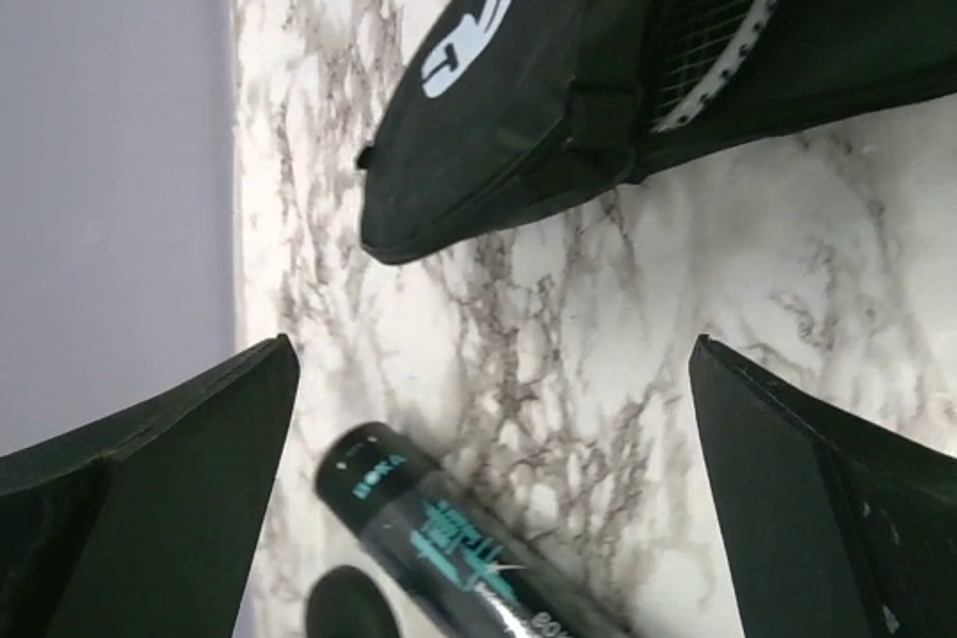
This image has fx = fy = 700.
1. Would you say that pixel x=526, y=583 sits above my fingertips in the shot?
No.
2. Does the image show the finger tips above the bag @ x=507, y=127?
No.
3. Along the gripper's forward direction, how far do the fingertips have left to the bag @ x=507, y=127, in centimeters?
Estimated 9.6 centimeters.
